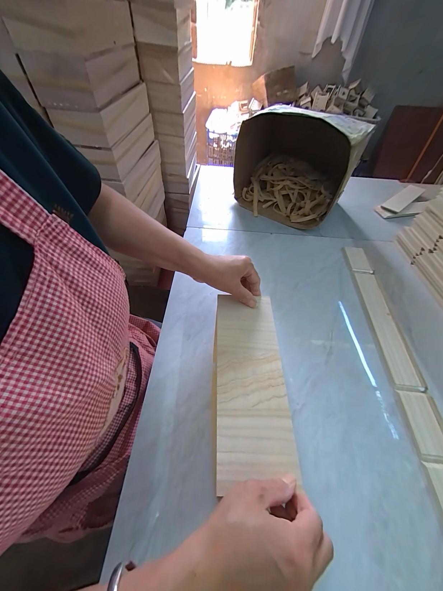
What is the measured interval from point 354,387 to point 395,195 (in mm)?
747

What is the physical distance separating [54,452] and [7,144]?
225mm

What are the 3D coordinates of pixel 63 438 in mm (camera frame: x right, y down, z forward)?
(-118, 107, 161)

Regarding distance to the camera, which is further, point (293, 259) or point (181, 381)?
point (293, 259)

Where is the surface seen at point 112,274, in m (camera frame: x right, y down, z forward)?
(-0.117, -0.023, 0.230)

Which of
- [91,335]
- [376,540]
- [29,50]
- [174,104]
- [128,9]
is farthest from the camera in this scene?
[174,104]

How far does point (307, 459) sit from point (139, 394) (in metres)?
0.282

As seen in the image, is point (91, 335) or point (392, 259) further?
point (392, 259)

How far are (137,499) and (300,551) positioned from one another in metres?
0.212

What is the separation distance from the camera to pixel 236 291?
14.35 inches

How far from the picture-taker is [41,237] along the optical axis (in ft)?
0.541

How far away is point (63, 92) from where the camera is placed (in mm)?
366

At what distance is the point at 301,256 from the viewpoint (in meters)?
0.575

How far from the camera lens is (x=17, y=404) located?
13.3 centimetres

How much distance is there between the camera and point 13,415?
130 millimetres

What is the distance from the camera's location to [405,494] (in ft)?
0.963

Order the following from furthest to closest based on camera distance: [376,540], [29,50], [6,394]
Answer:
1. [29,50]
2. [376,540]
3. [6,394]

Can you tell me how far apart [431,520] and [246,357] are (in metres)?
0.310

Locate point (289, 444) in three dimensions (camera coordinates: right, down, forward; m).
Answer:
(0.086, 0.189, 0.272)

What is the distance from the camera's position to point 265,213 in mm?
693

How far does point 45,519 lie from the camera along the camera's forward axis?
275mm

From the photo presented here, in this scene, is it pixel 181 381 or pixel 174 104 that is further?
pixel 174 104

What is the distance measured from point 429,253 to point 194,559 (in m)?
0.715
